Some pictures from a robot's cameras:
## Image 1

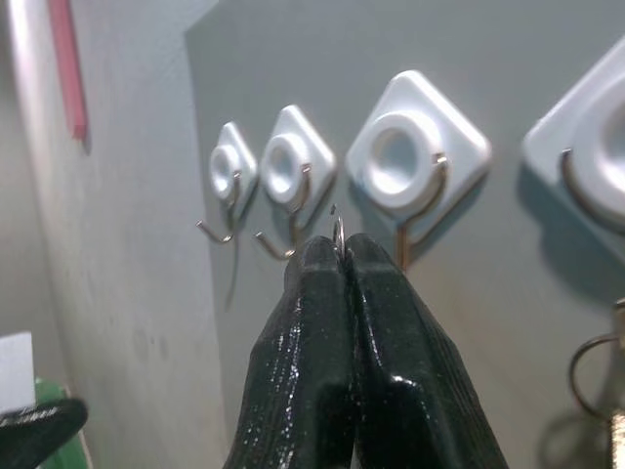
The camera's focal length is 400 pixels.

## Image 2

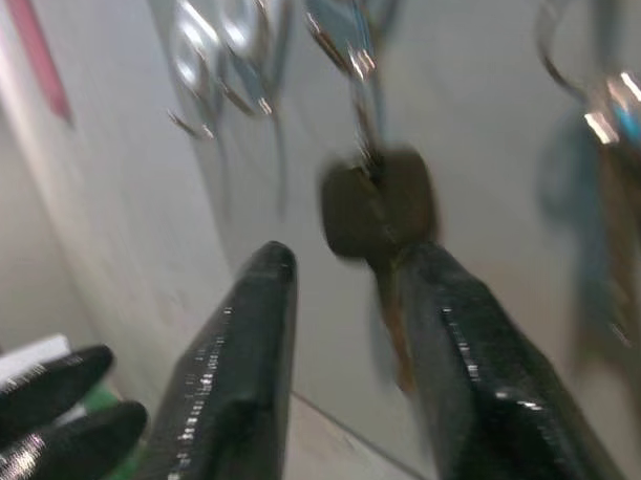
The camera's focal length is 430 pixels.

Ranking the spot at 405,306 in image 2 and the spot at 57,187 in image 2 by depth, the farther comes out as the spot at 57,187 in image 2.
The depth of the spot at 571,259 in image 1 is 9.3 cm.
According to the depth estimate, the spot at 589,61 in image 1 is 8.5 cm from the camera.
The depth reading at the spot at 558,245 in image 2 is 9.3 cm.
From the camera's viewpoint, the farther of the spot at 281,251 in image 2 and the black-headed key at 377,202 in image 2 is the black-headed key at 377,202 in image 2.
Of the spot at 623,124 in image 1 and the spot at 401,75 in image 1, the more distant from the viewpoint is the spot at 401,75 in image 1.
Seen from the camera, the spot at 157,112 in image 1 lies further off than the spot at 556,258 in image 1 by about 21.2 cm.
